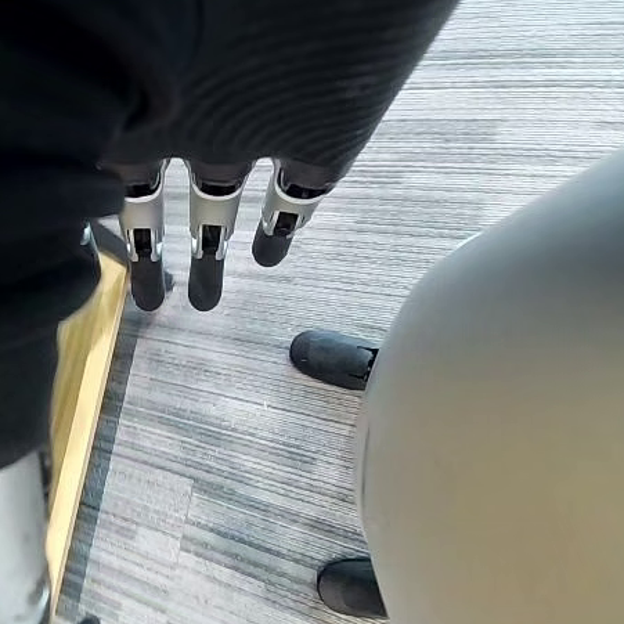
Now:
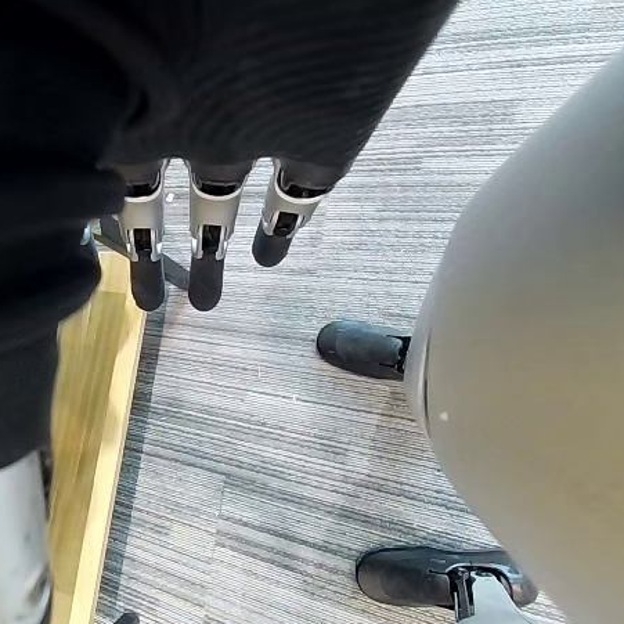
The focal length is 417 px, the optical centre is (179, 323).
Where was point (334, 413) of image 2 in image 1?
[303, 421]
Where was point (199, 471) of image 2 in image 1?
[168, 474]
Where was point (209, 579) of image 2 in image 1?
[172, 584]
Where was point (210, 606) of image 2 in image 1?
[173, 612]
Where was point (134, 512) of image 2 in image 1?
[101, 514]
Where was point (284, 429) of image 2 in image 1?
[254, 435]
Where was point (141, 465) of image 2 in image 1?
[110, 466]
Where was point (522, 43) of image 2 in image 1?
[507, 64]
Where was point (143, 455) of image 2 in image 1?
[112, 456]
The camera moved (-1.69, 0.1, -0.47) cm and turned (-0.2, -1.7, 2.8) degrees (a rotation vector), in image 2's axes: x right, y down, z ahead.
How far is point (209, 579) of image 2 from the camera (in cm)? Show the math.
Match in image 1: (172, 584)
Lens distortion: small
Corrected for the turn = (172, 584) rotated by (0.2, 1.7, -2.8) degrees = (197, 582)
Parallax in x = 197 − 209 = -12 px
Pixels from centre = 197 − 179 = 18 px
Depth = (focal length × move right − pixels from centre × move ahead) ÷ parallax = (417 × (-1.69) − 18 × (-0.47)) ÷ (-12) = (-704.73 − (-8.46)) ÷ (-12) = -696.27 ÷ (-12) = 58.0 cm
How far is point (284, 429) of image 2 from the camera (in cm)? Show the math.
Match in image 1: (254, 435)
Lens distortion: small
Corrected for the turn = (254, 435) rotated by (0.2, 1.7, -2.8) degrees = (272, 430)
Parallax in x = 272 − 284 = -12 px
Pixels from centre = 272 − 179 = 93 px
Depth = (focal length × move right − pixels from centre × move ahead) ÷ parallax = (417 × (-1.69) − 93 × (-0.47)) ÷ (-12) = (-704.73 − (-43.71)) ÷ (-12) = -661.02 ÷ (-12) = 55.1 cm
